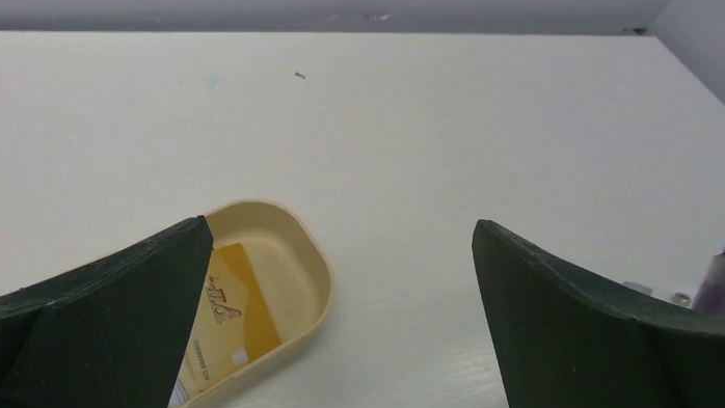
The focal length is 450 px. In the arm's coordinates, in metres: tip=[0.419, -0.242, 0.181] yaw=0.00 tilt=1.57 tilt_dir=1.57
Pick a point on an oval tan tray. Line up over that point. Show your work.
Oval tan tray: at (254, 223)
Where the gripper would land: (292, 373)
Gap right in the image ≈ -0.039 m
Gap up in the image ≈ 0.093 m
Image right, in the arm's axes = (cos(yaw), sin(yaw)) = (cos(0.00), sin(0.00)) = (1.000, 0.000)
Image up, in the arm's axes = (-sin(yaw), cos(yaw)) = (0.000, 1.000)
Move = gap right · image right + gap up · image up = -0.039 · (1.000, 0.000) + 0.093 · (0.000, 1.000) = (-0.039, 0.093) m
New position = tip + move = (0.419, -0.242) + (-0.039, 0.093) = (0.380, -0.149) m
Length of the move = √((-0.039)² + 0.093²) = 0.101 m
Lined up already (within 0.02 m)? 0.101 ≥ 0.02, so no
